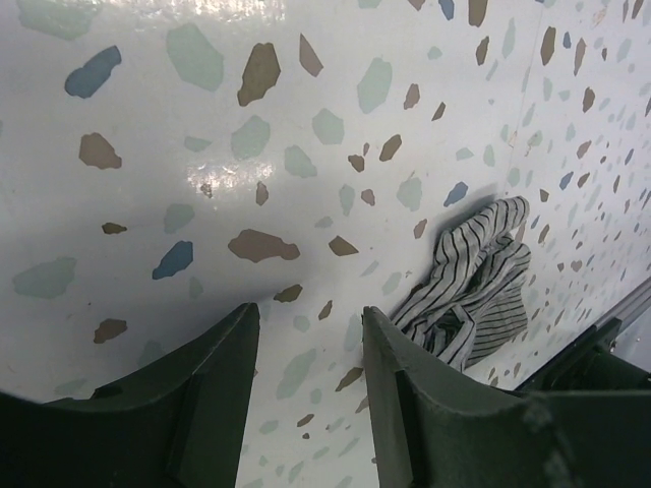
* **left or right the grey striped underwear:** Right
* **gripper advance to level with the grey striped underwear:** 4.6 cm
